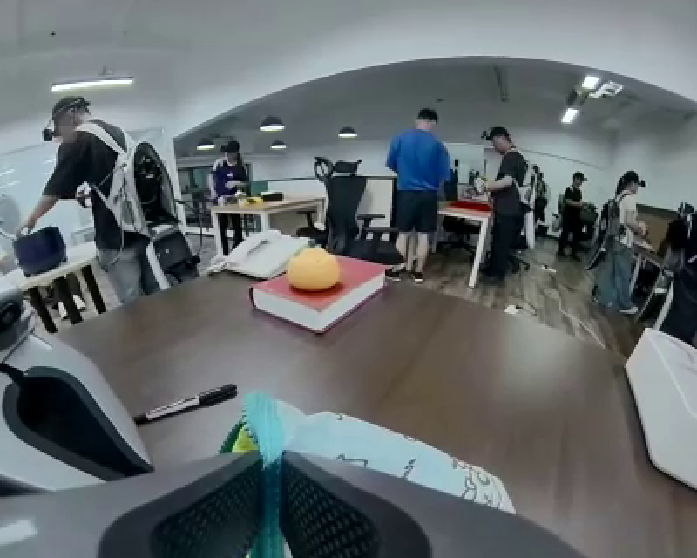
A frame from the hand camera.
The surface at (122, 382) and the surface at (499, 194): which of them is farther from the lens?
the surface at (499, 194)
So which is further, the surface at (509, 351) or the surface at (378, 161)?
the surface at (378, 161)
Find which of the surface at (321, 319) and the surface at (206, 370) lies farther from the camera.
the surface at (321, 319)
